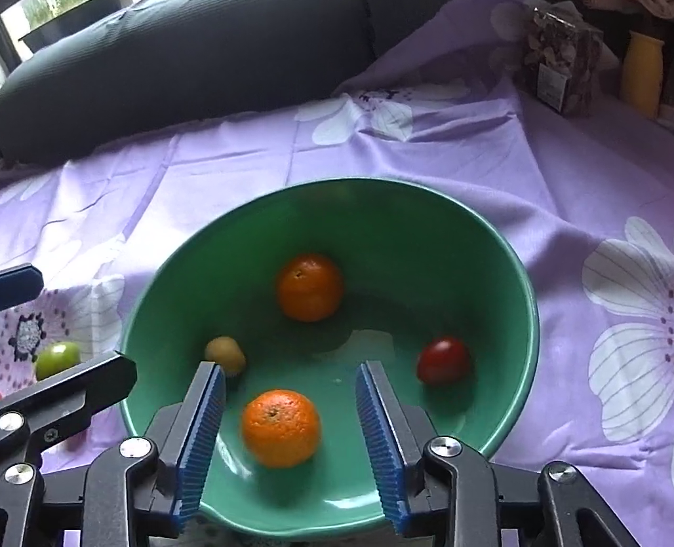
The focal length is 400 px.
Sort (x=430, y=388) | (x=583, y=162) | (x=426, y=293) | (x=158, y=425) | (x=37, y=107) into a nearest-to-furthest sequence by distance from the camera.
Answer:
(x=158, y=425) < (x=430, y=388) < (x=426, y=293) < (x=583, y=162) < (x=37, y=107)

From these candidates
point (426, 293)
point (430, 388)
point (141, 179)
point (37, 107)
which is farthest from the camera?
point (37, 107)

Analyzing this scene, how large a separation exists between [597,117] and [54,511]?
0.570m

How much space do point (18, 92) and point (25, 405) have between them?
0.786 metres

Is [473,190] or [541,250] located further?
[473,190]

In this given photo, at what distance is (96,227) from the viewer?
38.6cm

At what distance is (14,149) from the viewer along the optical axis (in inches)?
22.87

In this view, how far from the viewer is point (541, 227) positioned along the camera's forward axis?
265 mm

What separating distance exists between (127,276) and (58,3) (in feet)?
4.492

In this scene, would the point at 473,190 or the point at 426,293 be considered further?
the point at 473,190

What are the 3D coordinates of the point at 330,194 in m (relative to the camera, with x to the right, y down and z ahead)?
(-0.004, -0.050, 0.250)

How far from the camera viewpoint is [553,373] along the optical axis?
0.216 m

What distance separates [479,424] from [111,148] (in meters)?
0.620

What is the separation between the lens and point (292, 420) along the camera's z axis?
0.615ft

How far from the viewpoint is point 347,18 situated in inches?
18.96

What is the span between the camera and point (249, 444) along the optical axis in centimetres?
18.8

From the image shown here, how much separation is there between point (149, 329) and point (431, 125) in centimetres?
33.2

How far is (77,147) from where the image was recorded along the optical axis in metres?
0.572

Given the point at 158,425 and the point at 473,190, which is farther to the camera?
the point at 473,190

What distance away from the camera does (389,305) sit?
0.260m

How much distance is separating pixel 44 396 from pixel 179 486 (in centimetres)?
5.6

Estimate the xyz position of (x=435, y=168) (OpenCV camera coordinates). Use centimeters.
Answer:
(9.2, -9.5, 35.6)

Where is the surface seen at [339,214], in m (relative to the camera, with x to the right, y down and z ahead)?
(0.002, -0.037, 0.256)
